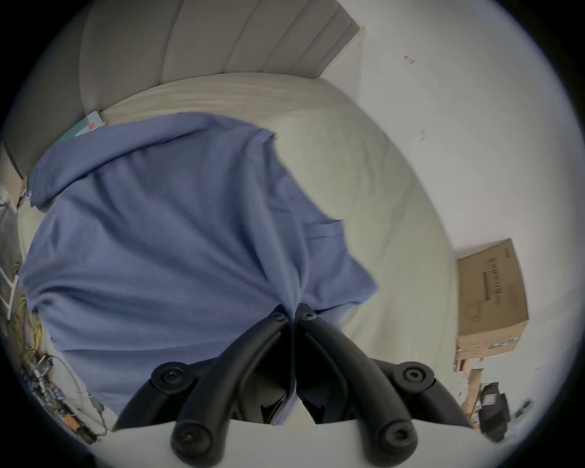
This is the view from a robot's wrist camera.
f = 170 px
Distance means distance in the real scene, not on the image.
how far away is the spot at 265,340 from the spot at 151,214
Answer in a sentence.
The real-world distance between the spot at 151,214 and the spot at 265,340 is approximately 14.8 cm.
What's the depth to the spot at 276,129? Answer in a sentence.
Relative to the camera, the spot at 276,129 sits at a depth of 26.9 cm.
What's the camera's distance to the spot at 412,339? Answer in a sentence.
Seen from the camera, the spot at 412,339 lies at a depth of 28.9 cm.
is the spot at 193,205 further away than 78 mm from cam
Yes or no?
yes
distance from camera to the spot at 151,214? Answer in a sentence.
From the viewpoint of this photo, the spot at 151,214 is 12.6 cm away.
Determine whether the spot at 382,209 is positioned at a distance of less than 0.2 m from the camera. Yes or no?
no
